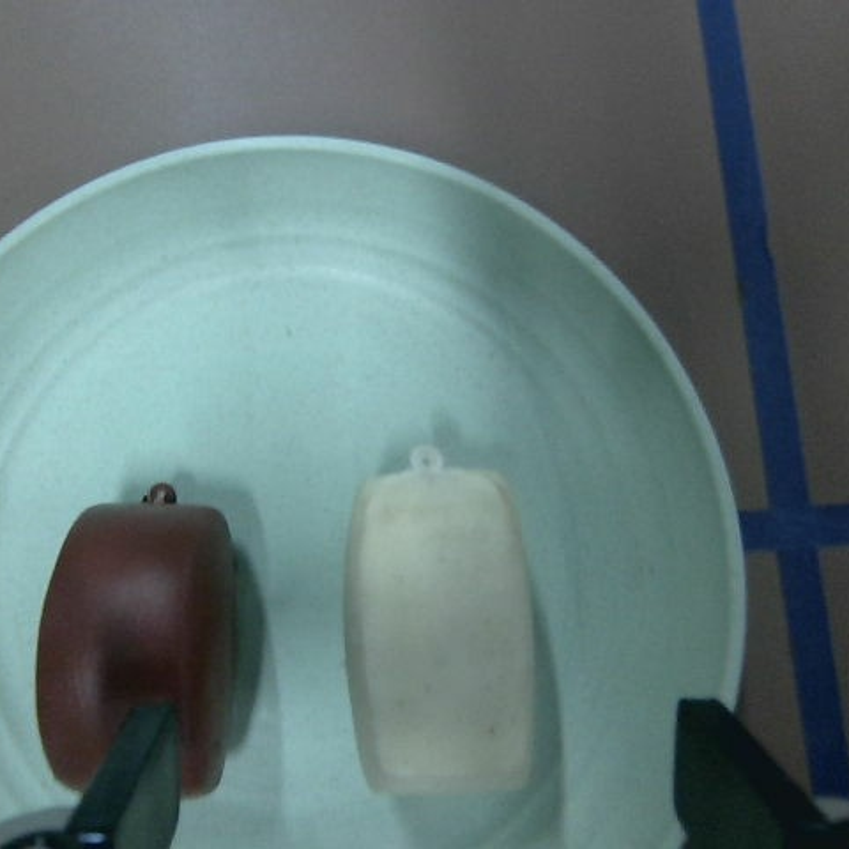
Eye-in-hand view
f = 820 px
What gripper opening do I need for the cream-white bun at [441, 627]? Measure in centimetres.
3.7 cm

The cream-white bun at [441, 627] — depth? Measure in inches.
6.2 in

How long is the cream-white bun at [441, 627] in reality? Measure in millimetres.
79 mm

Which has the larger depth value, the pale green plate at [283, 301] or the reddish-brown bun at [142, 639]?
the pale green plate

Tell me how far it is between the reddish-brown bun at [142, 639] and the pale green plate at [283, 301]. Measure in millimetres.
90 mm

